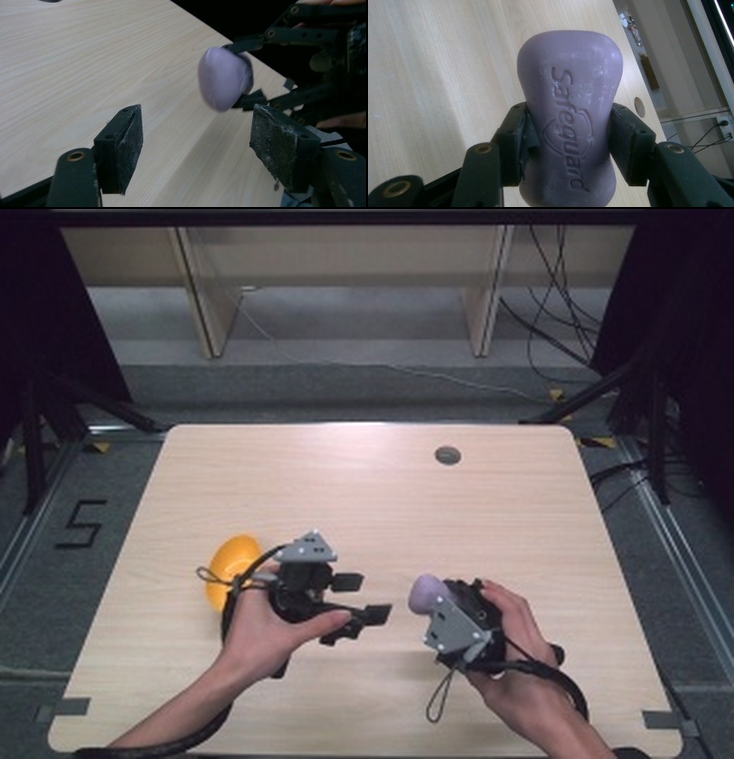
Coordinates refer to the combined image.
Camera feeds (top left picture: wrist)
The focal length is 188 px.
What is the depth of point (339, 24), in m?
0.14
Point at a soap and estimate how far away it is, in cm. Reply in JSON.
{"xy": [223, 79], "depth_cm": 14.8}
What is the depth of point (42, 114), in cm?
21.7
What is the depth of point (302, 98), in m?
0.16
